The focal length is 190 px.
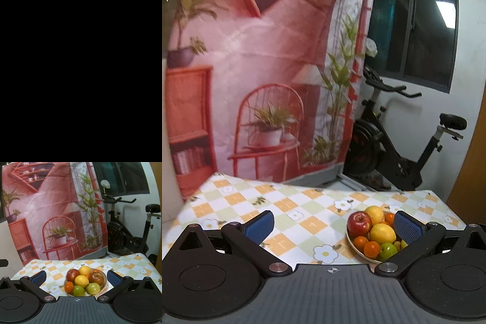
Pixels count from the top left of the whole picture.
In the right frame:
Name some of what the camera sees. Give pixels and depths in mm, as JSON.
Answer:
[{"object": "exercise bike", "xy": [387, 149], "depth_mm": 1373}]

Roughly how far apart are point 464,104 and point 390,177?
86.6cm

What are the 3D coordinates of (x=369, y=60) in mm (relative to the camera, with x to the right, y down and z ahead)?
(446, -1044, 1656)

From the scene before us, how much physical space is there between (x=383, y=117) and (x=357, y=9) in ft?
3.247

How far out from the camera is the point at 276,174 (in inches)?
42.52

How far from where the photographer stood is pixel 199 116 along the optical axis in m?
0.636

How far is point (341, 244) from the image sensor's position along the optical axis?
1.353ft

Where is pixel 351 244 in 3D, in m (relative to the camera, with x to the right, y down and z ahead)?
(0.059, 0.183, 0.381)

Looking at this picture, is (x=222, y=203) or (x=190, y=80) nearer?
(x=222, y=203)

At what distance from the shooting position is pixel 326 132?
1262 mm

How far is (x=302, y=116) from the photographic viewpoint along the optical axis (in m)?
1.058

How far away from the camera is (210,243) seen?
0.069m

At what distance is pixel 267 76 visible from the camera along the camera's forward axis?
801 millimetres

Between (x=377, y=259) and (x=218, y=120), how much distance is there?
30.96 inches

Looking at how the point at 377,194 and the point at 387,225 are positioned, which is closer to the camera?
the point at 387,225

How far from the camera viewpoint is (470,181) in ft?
2.416

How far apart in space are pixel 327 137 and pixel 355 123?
1.161ft

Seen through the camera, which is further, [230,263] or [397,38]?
[397,38]
